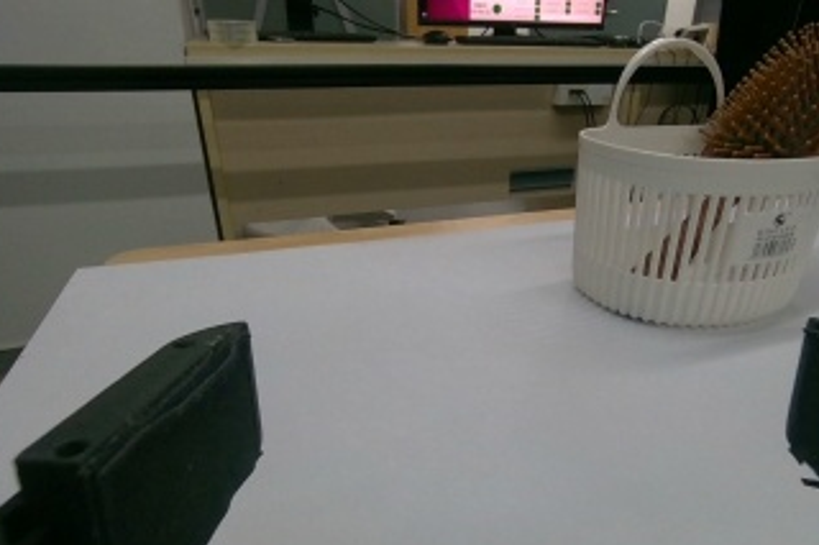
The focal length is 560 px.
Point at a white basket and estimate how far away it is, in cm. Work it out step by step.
Location: (684, 262)
Edge pixels: (578, 148), (816, 236)
Apparent size = sqrt((816 - 578)^2 + (236 - 148)^2) = 254 px
Real size: about 14.8 cm
Depth = focal length * real size / apparent size = 560 * 14.8 / 254 = 32.6 cm
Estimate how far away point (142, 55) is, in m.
1.158
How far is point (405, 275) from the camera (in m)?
0.400
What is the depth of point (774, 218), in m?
0.300
